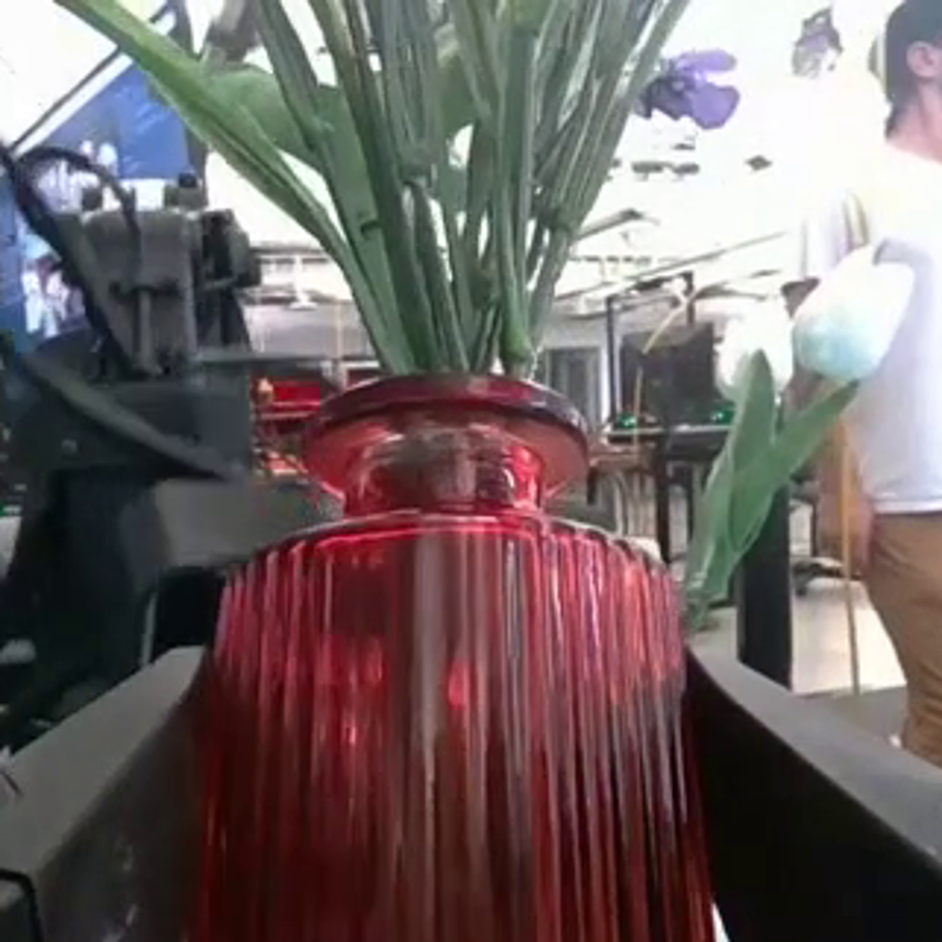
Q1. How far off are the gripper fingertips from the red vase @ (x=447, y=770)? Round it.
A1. 3 cm.

